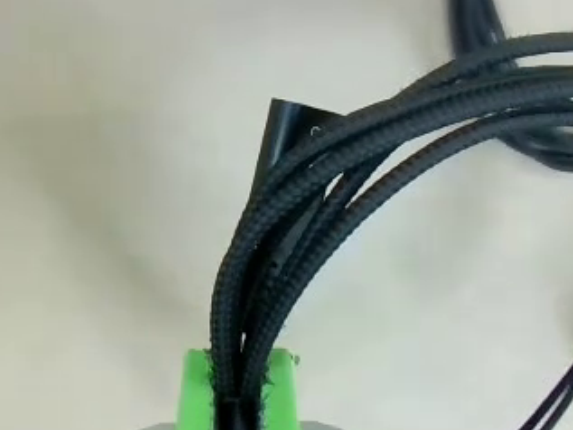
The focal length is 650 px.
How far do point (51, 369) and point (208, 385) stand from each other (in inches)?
6.10

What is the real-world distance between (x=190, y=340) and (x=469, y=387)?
0.145 m

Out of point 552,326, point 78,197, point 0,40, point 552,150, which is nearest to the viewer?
point 0,40

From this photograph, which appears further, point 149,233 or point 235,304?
point 149,233

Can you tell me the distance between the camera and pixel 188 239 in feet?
0.855

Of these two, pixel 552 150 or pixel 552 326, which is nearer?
pixel 552 150

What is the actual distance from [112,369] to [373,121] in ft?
0.629

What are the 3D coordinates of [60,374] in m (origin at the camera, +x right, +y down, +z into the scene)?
(-0.097, 0.069, 0.265)

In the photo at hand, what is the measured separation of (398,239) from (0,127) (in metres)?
0.171

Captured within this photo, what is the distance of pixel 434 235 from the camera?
0.286 m

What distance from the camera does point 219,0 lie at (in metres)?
0.236

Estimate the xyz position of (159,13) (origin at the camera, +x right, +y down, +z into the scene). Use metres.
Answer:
(-0.046, -0.075, 0.232)

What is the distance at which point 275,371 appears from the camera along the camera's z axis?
5.67 inches

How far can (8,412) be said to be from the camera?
0.265 metres

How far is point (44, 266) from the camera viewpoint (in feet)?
0.820

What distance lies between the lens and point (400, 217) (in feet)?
0.916

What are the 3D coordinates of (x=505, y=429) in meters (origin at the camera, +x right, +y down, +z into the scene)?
(0.121, 0.117, 0.333)

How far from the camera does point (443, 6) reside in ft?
0.841

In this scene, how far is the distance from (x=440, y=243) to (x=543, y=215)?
0.056 meters

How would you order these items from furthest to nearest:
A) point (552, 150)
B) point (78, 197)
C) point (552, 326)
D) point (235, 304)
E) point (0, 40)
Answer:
point (552, 326) > point (552, 150) > point (78, 197) > point (0, 40) > point (235, 304)

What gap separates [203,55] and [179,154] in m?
0.039

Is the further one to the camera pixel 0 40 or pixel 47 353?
pixel 47 353

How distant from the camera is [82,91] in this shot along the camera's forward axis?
0.234 metres
